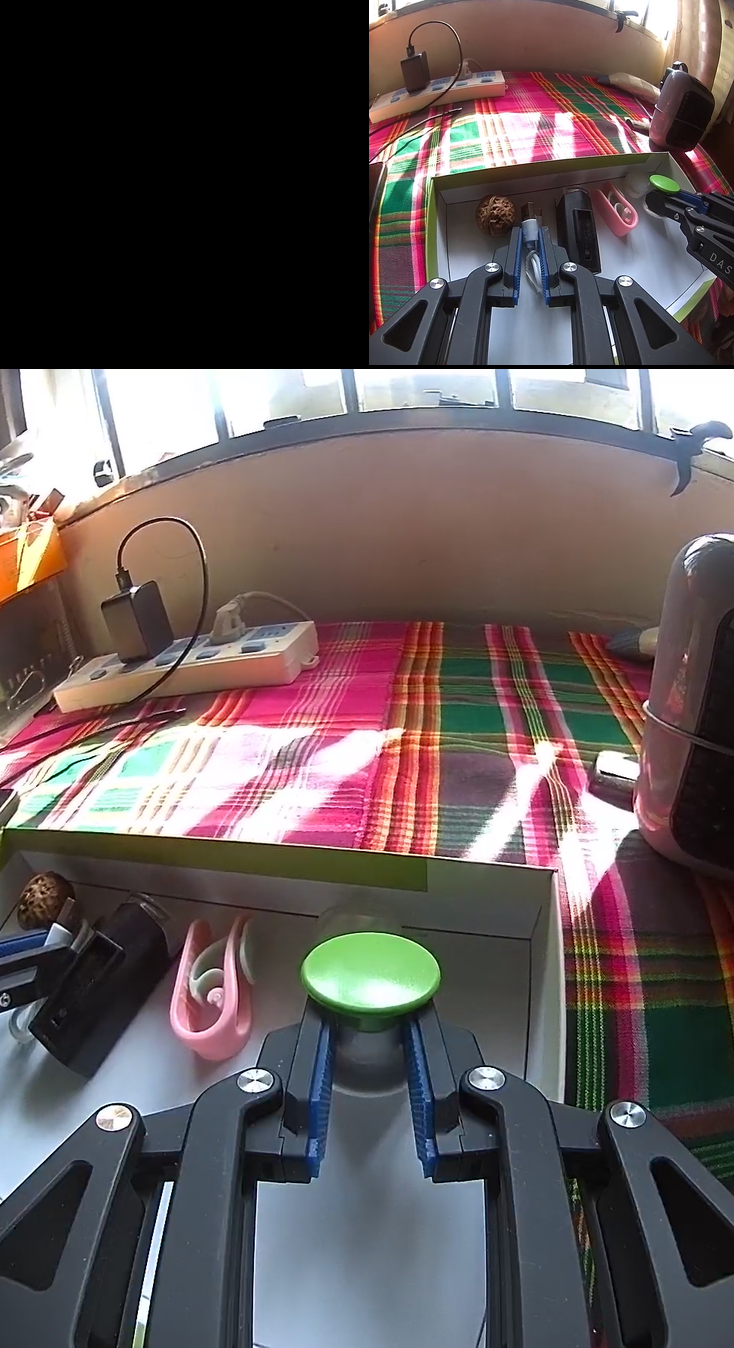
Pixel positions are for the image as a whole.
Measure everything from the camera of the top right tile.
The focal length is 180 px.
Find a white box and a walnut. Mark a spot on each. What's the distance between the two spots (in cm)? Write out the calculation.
White box: pixel (544, 166), depth: about 13.2 cm
Walnut: pixel (495, 216), depth: about 11.3 cm
Gap in the image plane: about 4.8 cm
Depth gap = 13.2 - 11.3 = 1.9 cm
Distance = sqrt(gap in the image plane^2 + depth gap^2) = sqrt(4.8^2 + 1.9^2) = 5.2 cm
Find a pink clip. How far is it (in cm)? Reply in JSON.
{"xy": [615, 210], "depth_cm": 13.0}
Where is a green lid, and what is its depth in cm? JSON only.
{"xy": [665, 183], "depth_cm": 13.1}
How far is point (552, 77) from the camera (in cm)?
35.8
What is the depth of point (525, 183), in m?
0.141
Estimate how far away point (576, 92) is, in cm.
31.1
